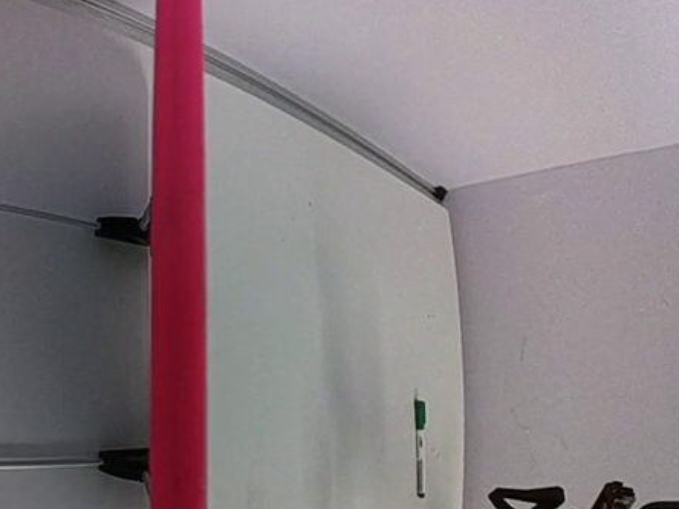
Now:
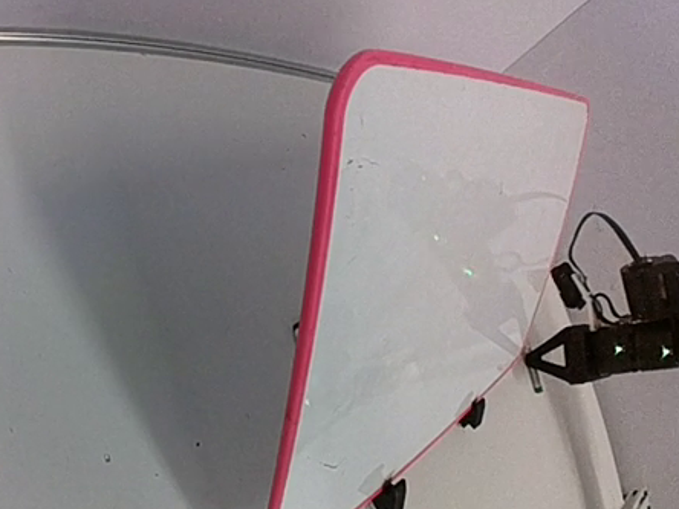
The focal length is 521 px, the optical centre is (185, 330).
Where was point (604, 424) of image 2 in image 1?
out of view
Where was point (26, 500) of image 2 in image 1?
out of view
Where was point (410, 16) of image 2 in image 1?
[447, 114]
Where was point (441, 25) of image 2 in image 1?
[468, 129]
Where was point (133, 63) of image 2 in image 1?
hidden
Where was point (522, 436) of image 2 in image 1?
out of view
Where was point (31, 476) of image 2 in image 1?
out of view
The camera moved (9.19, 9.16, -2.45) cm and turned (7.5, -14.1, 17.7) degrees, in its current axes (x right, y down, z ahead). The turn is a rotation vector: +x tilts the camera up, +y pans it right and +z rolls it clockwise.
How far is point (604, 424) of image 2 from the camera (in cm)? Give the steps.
Same point in image 1: out of view, so can't triangulate
Depth ~ 64.3 cm
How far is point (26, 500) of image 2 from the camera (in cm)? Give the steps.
Same point in image 1: out of view, so can't triangulate
Depth ~ 29.0 cm
